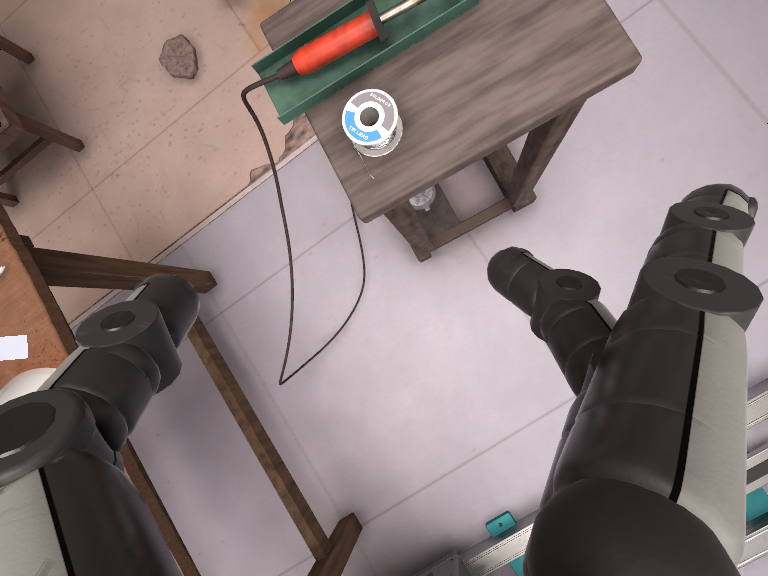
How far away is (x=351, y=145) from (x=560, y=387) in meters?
0.711

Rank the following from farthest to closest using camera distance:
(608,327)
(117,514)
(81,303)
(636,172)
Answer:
(81,303)
(636,172)
(608,327)
(117,514)

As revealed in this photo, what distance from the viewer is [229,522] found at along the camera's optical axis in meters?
1.006

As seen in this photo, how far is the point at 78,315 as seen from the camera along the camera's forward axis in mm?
1112

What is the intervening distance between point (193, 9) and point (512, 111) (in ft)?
3.581

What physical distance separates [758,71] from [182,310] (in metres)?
1.166

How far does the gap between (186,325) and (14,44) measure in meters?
1.536

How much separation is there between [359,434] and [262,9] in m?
1.072

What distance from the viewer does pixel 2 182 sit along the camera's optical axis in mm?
1084

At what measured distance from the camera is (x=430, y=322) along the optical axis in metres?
0.936

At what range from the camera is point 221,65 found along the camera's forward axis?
3.489 ft

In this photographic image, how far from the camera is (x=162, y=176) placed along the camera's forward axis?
1.082m

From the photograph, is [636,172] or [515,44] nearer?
[515,44]

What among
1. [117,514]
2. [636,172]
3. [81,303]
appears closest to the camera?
[117,514]

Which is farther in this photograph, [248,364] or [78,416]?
[248,364]

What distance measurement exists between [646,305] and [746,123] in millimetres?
1080

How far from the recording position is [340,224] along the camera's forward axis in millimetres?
986

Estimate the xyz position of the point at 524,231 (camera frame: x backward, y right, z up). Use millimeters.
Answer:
(-906, 306, 123)

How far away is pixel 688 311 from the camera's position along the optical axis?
0.213 ft

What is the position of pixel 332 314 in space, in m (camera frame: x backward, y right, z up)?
(-0.980, -0.121, -0.062)

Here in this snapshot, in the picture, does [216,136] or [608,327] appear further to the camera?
[216,136]

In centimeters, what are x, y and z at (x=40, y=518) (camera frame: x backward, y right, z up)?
(-6.3, -5.2, -3.5)

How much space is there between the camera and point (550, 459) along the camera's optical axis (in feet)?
2.876
